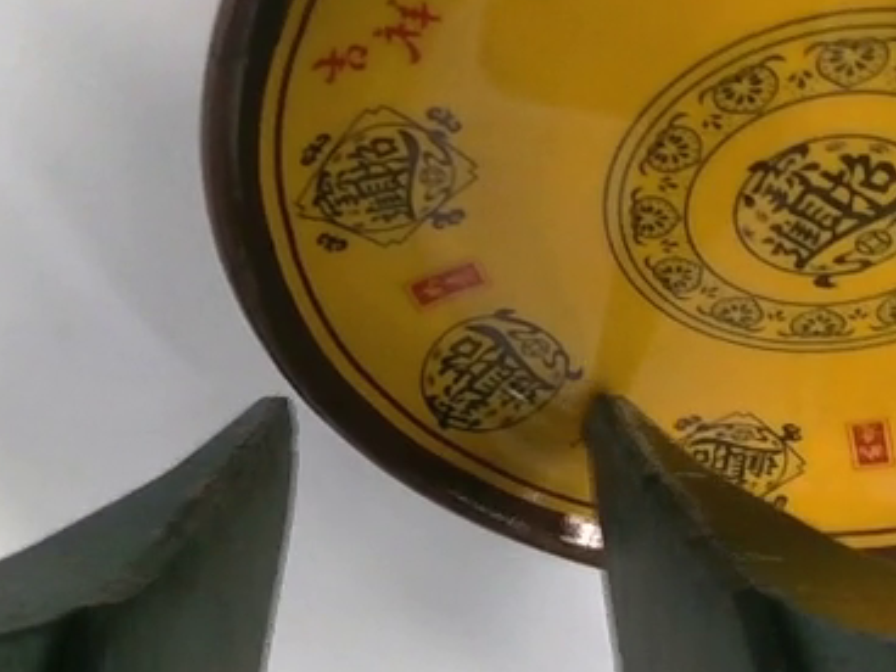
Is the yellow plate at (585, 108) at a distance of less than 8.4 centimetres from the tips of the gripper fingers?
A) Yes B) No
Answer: A
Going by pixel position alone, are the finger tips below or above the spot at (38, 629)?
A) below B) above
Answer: B
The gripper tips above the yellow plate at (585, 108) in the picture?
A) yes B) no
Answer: B
